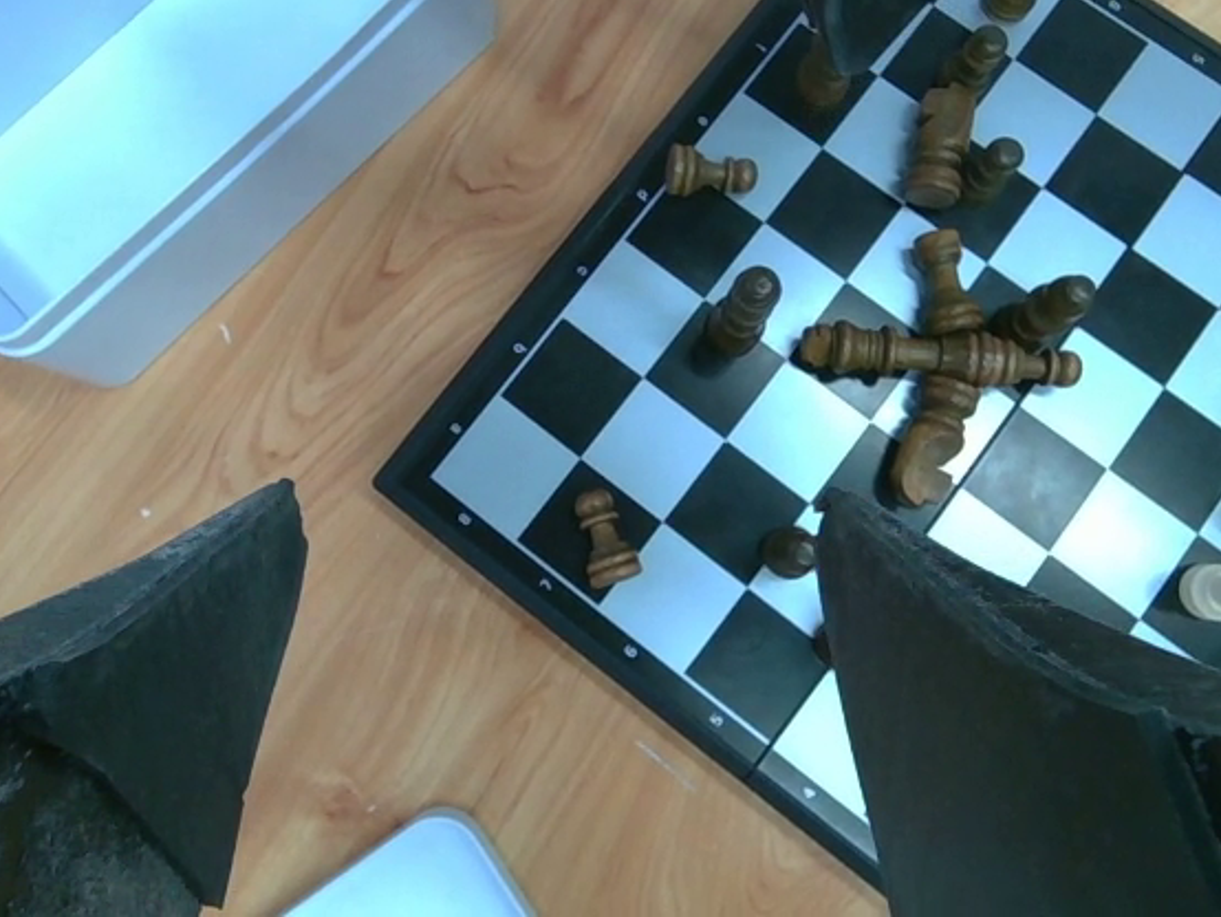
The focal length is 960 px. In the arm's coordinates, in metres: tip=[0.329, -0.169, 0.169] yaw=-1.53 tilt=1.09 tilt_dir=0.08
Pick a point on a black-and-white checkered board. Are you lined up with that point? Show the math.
Black-and-white checkered board: at (1202, 195)
Spot straight below the gripper: (597, 545)
Offset right in the picture: about 0.191 m
Offset up in the picture: about 0.110 m
Picture right, in the arm's axes = (cos(yaw), sin(yaw)) = (cos(-1.53), sin(-1.53)) = (0.041, -0.999)
Picture up, in the arm's axes = (-sin(yaw), cos(yaw)) = (0.999, 0.041)
Move = offset right * picture right + offset up * picture up = 0.191 * (0.041, -0.999) + 0.110 * (0.999, 0.041) = (0.118, -0.186) m
Target = tip + move = (0.329, -0.169) + (0.118, -0.186) = (0.447, -0.355) m
Length of the move = sqrt(0.118^2 + (-0.186)^2) = 0.220 m
Lined up (within 0.02 m)? 0.220 >= 0.02, so no
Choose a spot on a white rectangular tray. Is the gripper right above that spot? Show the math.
White rectangular tray: at (100, 124)
Spot straight below the gripper: (597, 545)
Offset right in the picture: about -0.174 m
Offset up in the picture: about 0.145 m
Picture right, in the arm's axes = (cos(yaw), sin(yaw)) = (cos(-1.53), sin(-1.53)) = (0.041, -0.999)
Picture up, in the arm's axes = (-sin(yaw), cos(yaw)) = (0.999, 0.041)
Move = offset right * picture right + offset up * picture up = -0.174 * (0.041, -0.999) + 0.145 * (0.999, 0.041) = (0.138, 0.180) m
Target = tip + move = (0.329, -0.169) + (0.138, 0.180) = (0.467, 0.011) m
Length of the move = sqrt(0.138^2 + 0.180^2) = 0.227 m
Lined up (within 0.02 m)? 0.227 >= 0.02, so no
